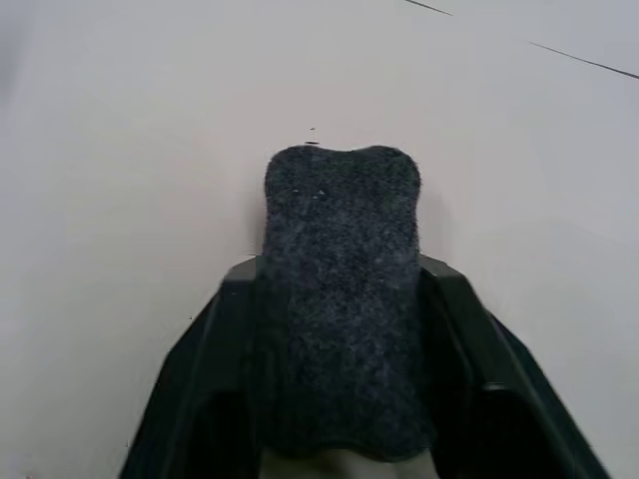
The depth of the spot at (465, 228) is 0.116 m.
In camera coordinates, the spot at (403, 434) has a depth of 0.067 m.
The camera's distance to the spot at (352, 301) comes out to 0.075 m.
